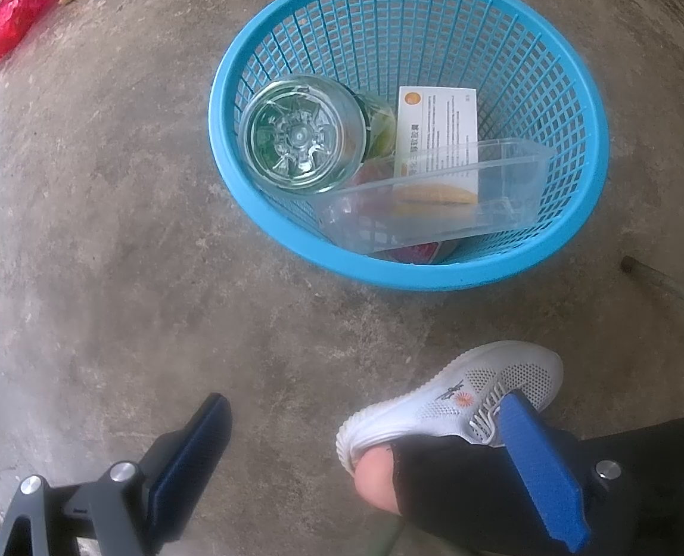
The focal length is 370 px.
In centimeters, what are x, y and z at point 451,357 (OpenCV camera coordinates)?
(11.3, 8.2, 36.4)

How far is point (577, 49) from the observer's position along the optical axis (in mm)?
418

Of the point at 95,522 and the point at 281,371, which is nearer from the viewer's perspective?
the point at 95,522

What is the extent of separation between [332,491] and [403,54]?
440 millimetres

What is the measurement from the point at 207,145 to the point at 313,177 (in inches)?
11.94

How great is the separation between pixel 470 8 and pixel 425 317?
11.65 inches

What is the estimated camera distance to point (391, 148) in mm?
285

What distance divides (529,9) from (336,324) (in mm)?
339

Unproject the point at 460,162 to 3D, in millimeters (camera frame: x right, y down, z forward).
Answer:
(94, -94, 275)

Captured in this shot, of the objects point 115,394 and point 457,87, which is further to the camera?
point 115,394

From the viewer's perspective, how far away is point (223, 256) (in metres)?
0.395

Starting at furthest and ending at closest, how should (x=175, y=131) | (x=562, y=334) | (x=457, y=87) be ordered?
1. (x=175, y=131)
2. (x=562, y=334)
3. (x=457, y=87)

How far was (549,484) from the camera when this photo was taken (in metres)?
0.065

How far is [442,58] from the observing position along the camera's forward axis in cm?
27.8

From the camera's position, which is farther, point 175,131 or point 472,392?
point 175,131

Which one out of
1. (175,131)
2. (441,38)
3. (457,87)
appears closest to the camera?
(441,38)

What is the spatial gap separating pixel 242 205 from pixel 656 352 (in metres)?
0.510

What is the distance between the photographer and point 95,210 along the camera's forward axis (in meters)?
0.416

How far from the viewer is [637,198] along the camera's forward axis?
37.8 cm

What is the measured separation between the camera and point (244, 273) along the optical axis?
0.391m

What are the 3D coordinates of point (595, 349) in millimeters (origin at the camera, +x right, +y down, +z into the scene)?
(298, 81, 355)

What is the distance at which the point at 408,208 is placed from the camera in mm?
207

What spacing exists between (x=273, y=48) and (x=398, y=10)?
0.350ft
